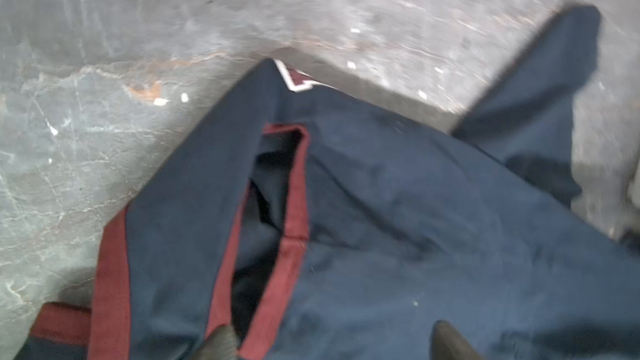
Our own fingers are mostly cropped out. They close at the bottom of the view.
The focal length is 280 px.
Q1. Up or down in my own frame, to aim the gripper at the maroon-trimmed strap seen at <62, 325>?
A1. down

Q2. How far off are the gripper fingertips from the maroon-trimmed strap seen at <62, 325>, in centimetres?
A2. 18.3cm

